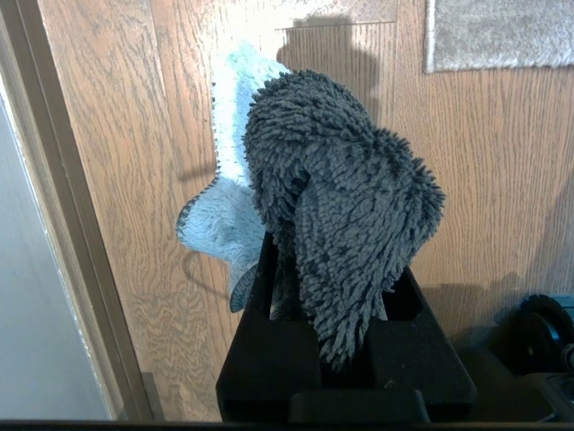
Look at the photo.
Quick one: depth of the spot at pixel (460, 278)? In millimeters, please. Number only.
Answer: 523
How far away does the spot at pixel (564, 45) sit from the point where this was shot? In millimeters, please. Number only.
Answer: 389
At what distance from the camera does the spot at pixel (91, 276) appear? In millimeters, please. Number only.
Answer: 482
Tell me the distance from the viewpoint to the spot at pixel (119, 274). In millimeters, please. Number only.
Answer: 531
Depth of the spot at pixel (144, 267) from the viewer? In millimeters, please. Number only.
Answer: 526
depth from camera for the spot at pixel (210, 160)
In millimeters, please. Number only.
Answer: 467
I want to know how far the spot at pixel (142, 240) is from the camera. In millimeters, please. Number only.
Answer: 510
